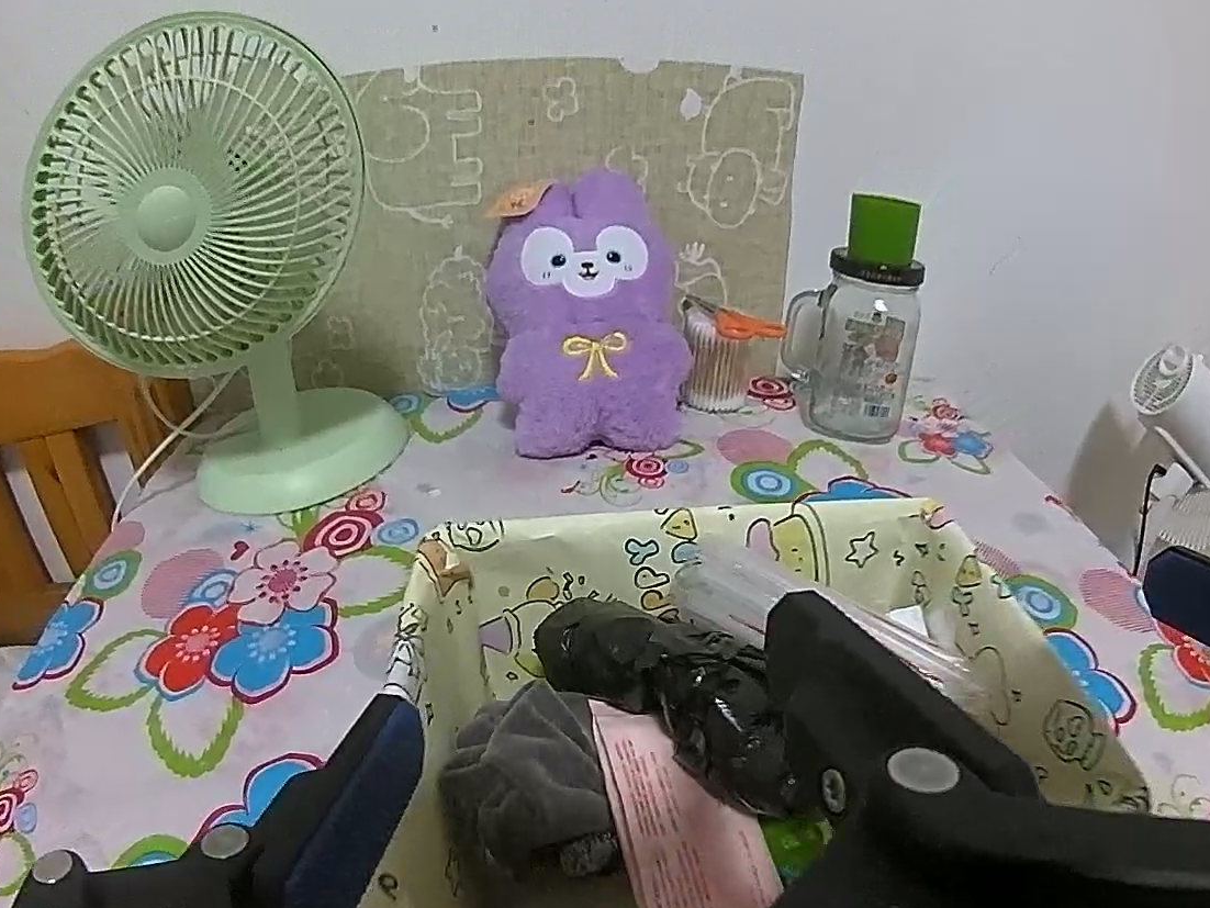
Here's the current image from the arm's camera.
Looking at a see-through print of this image from the printed side, is the green lid to the left or right of the green desk fan?
right
Imagine looking back at the camera from the far side of the scene. Would the green desk fan be on your left or right compared to the green lid?
right
At a constant speed, which of the green lid or the green desk fan would the camera reach later if heading straight for it?
the green lid
